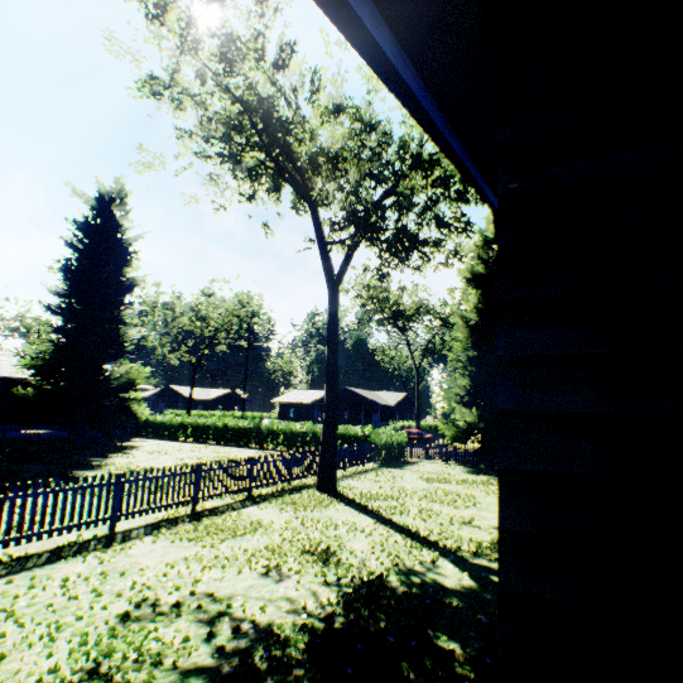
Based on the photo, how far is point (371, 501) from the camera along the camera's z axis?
45.9 ft

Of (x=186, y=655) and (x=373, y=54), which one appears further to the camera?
(x=186, y=655)

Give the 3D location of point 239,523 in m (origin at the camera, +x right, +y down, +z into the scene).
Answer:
(-2.71, 4.91, 10.80)

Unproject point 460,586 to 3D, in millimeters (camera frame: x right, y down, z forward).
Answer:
(2199, 4528, 7118)

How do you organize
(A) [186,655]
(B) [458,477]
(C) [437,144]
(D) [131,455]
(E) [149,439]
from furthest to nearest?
(E) [149,439] → (D) [131,455] → (B) [458,477] → (A) [186,655] → (C) [437,144]

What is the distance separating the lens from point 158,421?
3868 centimetres

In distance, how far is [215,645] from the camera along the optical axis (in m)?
5.18

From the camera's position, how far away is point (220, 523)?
35.1ft

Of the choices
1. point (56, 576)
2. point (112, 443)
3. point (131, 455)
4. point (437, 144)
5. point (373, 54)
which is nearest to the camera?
point (373, 54)

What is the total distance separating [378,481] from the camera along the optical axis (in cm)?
1812

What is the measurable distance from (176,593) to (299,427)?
954 inches

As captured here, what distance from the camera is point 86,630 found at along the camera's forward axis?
550 cm

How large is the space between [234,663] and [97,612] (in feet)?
8.36

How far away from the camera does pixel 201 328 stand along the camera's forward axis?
5872 cm

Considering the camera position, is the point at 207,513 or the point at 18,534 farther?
the point at 207,513

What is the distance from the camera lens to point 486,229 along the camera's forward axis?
2750 cm

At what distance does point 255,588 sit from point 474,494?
11.6m

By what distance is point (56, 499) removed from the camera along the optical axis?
8.88 meters

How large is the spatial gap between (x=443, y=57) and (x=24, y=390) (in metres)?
35.0

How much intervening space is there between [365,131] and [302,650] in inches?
647

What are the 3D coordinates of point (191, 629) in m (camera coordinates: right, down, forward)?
(-2.07, 4.01, 5.56)

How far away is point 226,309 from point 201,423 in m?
27.9

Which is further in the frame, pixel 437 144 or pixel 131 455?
pixel 131 455
